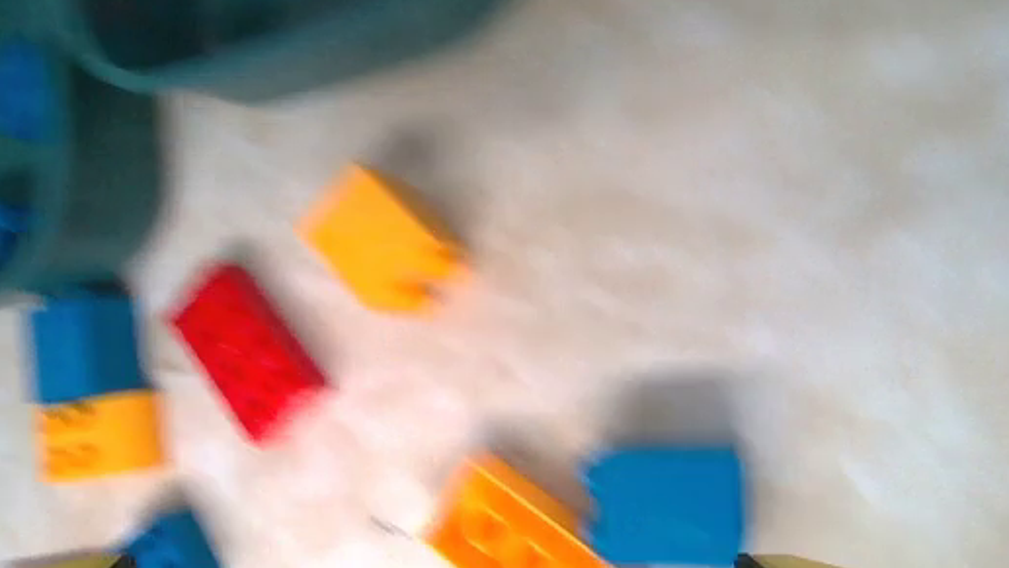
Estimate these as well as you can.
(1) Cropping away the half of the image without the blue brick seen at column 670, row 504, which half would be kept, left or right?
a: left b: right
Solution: b
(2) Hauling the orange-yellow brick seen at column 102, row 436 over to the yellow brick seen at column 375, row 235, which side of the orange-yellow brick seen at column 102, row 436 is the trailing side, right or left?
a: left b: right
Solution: a
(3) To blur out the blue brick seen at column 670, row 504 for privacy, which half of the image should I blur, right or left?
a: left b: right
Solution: b
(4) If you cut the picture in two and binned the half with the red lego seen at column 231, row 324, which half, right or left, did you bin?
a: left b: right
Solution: a
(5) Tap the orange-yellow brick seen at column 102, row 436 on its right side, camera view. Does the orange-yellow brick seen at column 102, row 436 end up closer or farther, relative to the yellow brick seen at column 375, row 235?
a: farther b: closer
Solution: a
